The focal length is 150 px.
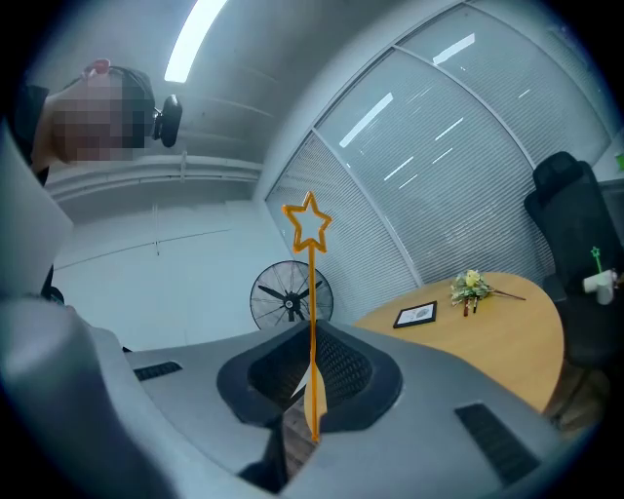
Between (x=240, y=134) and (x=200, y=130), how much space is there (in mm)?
572

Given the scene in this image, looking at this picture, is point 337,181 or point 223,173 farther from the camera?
point 223,173

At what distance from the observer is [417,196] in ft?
2.673

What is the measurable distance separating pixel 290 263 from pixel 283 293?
286 mm

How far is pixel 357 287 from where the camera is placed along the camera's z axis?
4.133ft

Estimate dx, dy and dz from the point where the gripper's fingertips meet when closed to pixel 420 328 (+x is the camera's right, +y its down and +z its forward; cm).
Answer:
(45.2, 27.8, 37.5)

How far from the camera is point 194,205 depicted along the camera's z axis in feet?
4.976

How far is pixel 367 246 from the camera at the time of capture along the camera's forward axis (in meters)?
1.133

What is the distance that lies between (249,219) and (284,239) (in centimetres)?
59.6

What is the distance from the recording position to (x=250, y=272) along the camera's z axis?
155.8 centimetres

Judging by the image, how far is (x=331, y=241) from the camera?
1352 millimetres

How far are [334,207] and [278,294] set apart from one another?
36.66 inches

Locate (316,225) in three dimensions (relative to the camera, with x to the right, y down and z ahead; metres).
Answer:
(0.036, -0.224, 1.406)

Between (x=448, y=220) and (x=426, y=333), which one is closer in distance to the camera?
(x=426, y=333)

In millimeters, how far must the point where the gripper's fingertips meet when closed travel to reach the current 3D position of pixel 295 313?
1308

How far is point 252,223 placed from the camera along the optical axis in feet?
6.153

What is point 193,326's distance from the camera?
3.326ft

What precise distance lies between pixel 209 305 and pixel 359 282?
1415 mm

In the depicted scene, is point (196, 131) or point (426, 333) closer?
point (426, 333)

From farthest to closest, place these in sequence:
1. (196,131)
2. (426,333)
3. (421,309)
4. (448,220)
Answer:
(196,131) > (448,220) > (421,309) > (426,333)

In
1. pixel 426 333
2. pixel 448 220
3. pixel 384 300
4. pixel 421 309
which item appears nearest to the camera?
pixel 426 333

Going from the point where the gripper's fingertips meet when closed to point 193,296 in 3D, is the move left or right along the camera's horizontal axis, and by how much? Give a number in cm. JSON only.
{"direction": "left", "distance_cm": 111.6}

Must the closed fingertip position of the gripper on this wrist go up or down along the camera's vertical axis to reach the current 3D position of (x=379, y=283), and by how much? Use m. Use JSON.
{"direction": "down", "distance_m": 0.226}

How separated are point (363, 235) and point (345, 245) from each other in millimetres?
186

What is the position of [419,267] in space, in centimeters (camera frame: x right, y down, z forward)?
(75.1, 13.2, 89.6)

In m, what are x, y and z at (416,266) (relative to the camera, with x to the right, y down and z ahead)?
(0.735, 0.126, 0.909)

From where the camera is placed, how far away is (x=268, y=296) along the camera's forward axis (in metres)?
1.277
